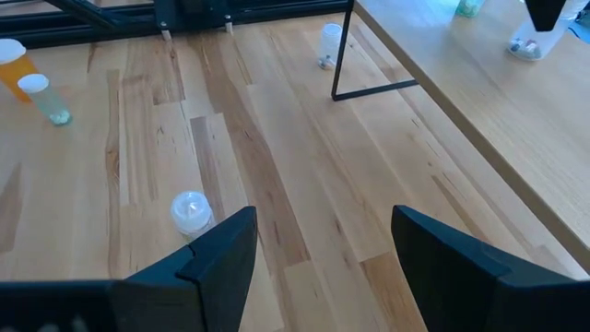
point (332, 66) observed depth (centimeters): 49.4
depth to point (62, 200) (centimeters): 31.9
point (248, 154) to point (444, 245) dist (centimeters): 32.0
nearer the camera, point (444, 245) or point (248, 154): point (444, 245)
